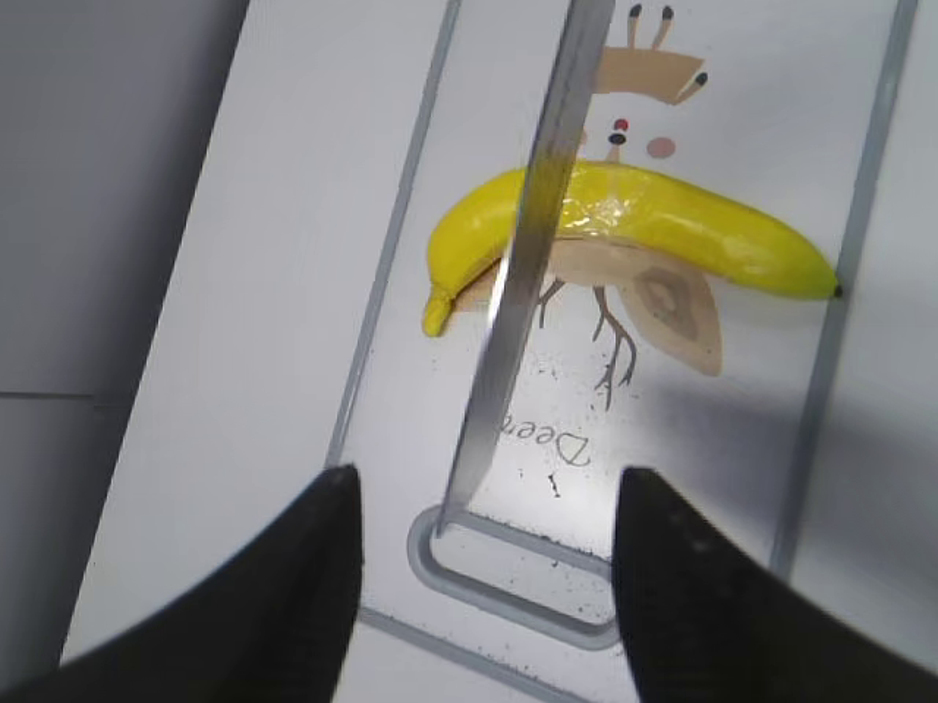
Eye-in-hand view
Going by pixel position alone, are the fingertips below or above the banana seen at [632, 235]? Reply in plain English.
In the photo, the fingertips are below the banana seen at [632, 235].
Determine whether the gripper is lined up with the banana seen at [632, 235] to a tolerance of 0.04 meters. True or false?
False
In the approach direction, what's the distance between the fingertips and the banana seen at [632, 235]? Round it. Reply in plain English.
Approx. 0.20 meters.
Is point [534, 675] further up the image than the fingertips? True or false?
False.
